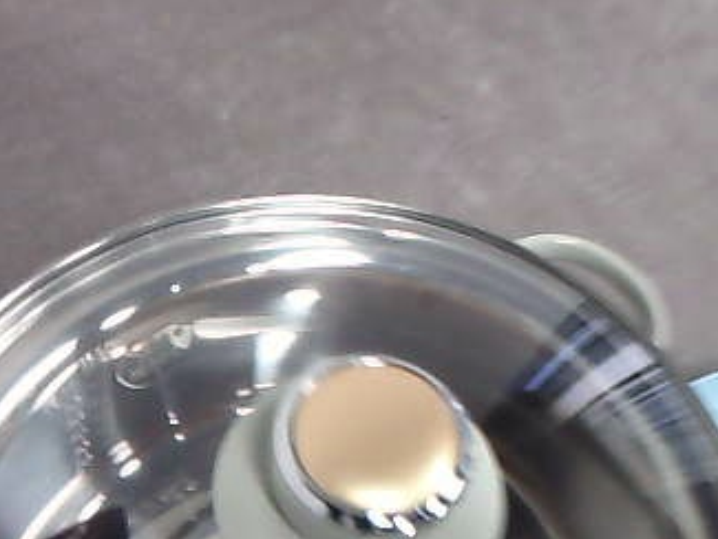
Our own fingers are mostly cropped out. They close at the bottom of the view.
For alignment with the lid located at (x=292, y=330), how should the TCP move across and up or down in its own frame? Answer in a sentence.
The gripper should go 60 mm to the left and 47 mm down.
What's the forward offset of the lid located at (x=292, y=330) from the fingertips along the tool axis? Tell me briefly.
Approx. 205 mm.
